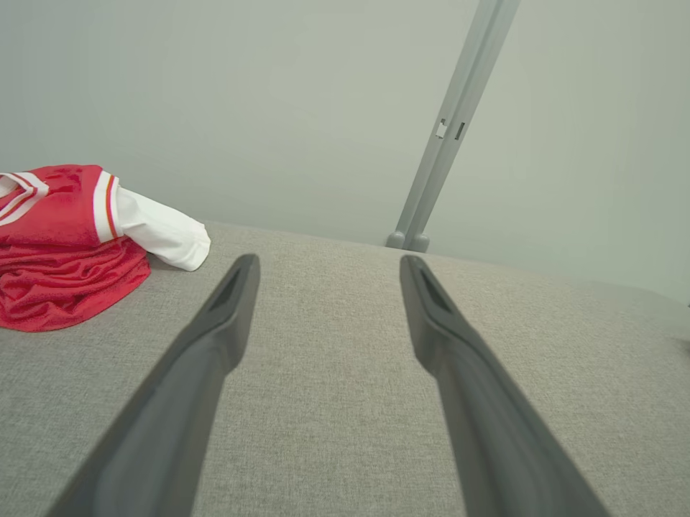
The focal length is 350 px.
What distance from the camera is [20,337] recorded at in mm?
219

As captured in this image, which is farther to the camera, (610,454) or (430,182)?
(430,182)

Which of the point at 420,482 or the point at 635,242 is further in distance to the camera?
the point at 635,242

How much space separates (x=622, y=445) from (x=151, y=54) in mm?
746

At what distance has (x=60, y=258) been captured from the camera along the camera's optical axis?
0.241 metres

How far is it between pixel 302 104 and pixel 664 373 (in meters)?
0.608

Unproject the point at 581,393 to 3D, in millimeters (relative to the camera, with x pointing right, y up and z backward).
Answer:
(205, -117, -317)

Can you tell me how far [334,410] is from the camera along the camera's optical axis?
240 mm

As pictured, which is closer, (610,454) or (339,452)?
(339,452)

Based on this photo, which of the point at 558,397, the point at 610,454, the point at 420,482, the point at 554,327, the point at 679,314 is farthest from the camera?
the point at 679,314

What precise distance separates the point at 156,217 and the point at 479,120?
1.952ft

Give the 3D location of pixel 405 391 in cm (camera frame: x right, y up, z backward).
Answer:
(4.4, -9.9, -26.7)

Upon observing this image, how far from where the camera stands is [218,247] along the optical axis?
0.361 metres

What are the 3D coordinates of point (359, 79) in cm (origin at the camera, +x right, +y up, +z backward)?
(2.5, 30.8, -59.0)

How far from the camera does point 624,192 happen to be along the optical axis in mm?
794

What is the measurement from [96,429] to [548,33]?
801 mm

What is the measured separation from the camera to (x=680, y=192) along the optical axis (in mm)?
811

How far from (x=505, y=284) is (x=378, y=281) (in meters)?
0.182

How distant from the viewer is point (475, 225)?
802 millimetres

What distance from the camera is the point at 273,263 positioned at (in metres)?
0.361

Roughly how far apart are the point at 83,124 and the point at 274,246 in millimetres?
465

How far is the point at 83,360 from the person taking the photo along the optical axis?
21.8 cm

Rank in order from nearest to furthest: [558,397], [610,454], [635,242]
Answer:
[610,454] < [558,397] < [635,242]
